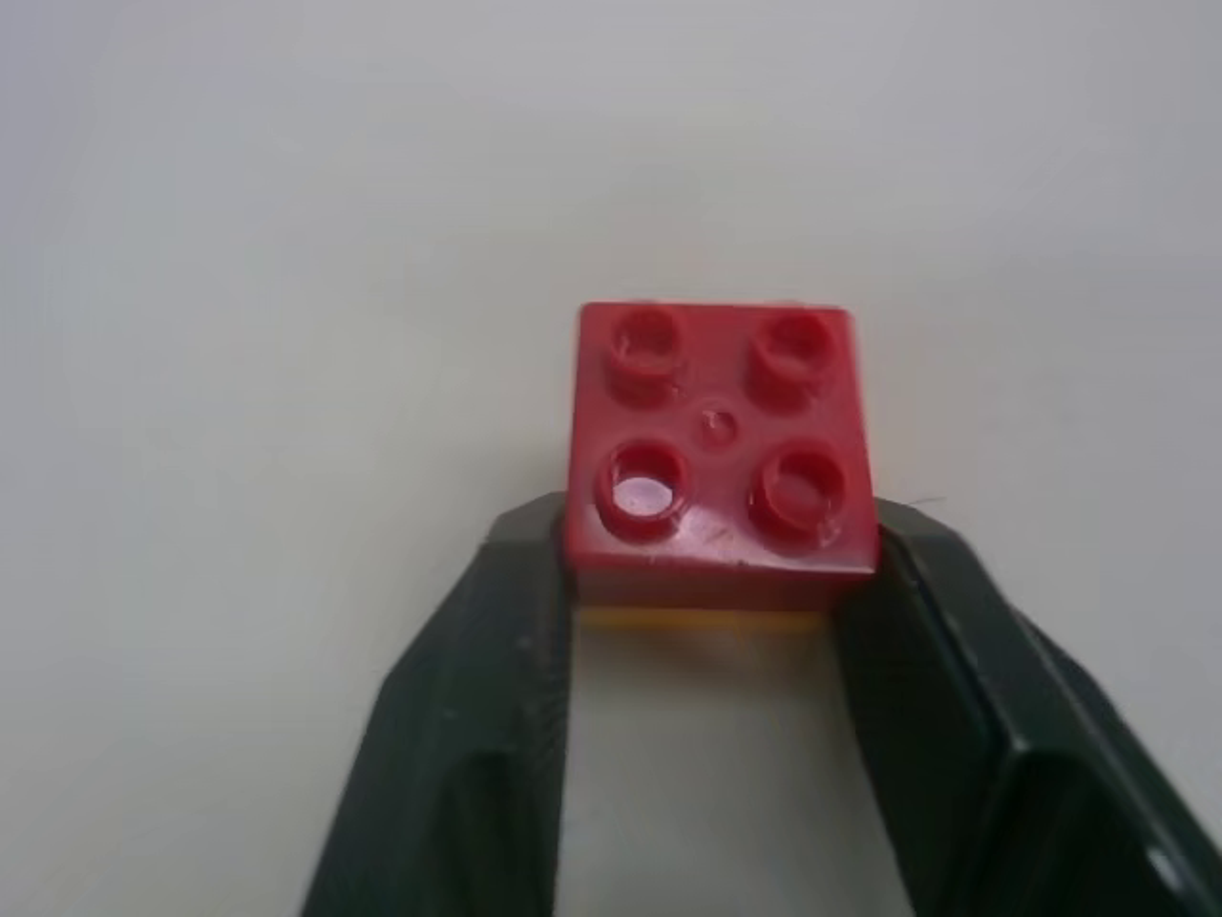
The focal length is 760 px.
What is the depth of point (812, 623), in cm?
9.0
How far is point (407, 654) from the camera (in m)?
0.070
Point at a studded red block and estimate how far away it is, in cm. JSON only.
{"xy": [720, 451], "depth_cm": 8.2}
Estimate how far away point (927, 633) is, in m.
0.068
